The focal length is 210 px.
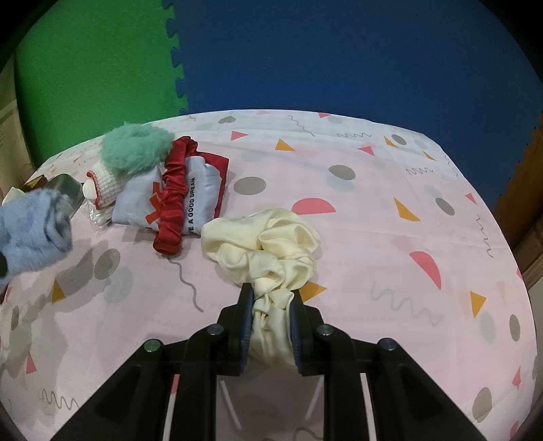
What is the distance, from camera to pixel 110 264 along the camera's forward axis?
14.2 cm

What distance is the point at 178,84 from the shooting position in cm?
32.9

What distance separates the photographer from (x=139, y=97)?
0.337 m

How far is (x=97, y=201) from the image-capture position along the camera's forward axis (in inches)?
5.66

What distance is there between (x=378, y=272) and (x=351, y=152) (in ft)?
0.598

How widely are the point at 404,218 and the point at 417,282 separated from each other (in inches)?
2.79

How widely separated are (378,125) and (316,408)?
0.440 meters

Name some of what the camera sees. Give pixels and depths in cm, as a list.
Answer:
- cream scrunchie (268,248): 12.4 cm
- red scrunchie (173,200): 15.3 cm
- grey pouch (200,193): 16.3 cm

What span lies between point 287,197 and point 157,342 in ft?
0.516

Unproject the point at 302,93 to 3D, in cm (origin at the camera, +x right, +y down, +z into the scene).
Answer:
(6.8, -27.1, 33.0)

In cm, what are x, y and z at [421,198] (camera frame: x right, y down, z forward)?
(18.0, -4.1, 19.3)

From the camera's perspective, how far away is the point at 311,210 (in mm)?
178

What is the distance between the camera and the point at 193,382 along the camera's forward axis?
5.1 centimetres

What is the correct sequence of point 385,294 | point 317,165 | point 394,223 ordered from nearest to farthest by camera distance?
point 385,294
point 394,223
point 317,165

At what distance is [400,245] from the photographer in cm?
15.1

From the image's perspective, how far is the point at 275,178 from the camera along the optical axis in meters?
0.209

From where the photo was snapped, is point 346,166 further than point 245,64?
No

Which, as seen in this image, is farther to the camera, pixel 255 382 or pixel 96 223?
pixel 96 223
